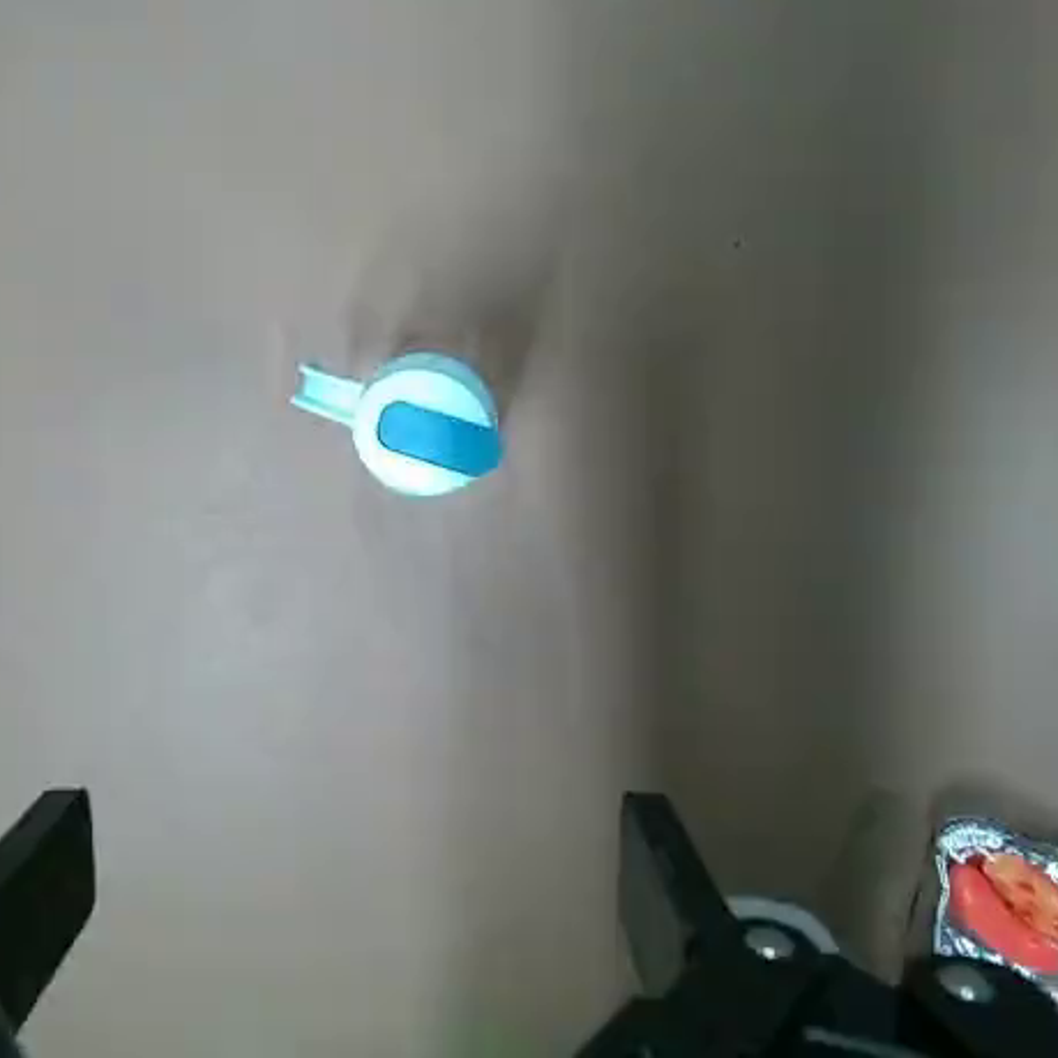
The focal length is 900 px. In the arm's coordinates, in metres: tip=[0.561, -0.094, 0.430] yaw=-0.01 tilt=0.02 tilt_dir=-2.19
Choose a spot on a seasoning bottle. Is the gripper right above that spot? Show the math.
Seasoning bottle: at (420, 427)
Going straight down, the gripper lands at: (417, 498)
Gap right in the picture ≈ 0.006 m
Gap up in the picture ≈ 0.055 m
Picture right, in the arm's axes = (cos(yaw), sin(yaw)) = (cos(-0.01), sin(-0.01)) = (1.000, -0.010)
Picture up, in the arm's axes = (-sin(yaw), cos(yaw)) = (0.010, 1.000)
Move = gap right × picture right + gap up × picture up = 0.006 × (1.000, -0.010) + 0.055 × (0.010, 1.000) = (0.007, 0.055) m
Goal = tip + move = (0.561, -0.094) + (0.007, 0.055) = (0.568, -0.039) m
Distance to move = √(0.007² + 0.055²) = 0.055 m
Lined up (within 0.02 m)? 0.055 ≥ 0.02, so no
